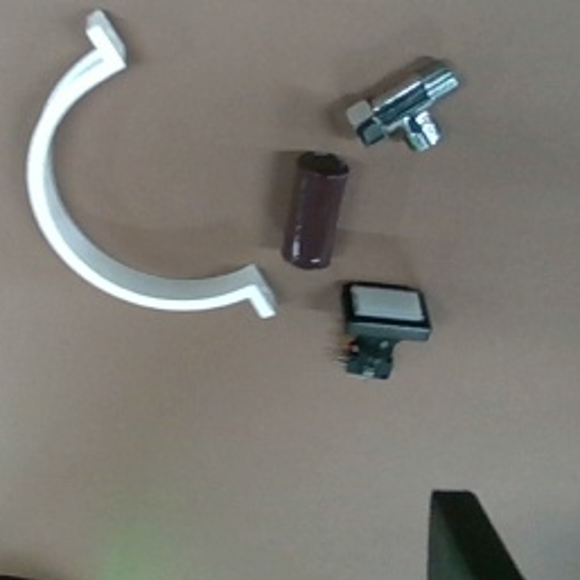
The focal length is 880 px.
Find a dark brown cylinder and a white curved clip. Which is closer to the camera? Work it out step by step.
Dark brown cylinder: pixel (321, 177), depth ≈ 46.9 cm
White curved clip: pixel (170, 294), depth ≈ 51.7 cm
Compare the depths: 46.9 < 51.7
Closer to the camera: dark brown cylinder
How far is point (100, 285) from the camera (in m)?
0.506
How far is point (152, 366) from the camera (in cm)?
56.2
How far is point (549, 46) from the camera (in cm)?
46.2
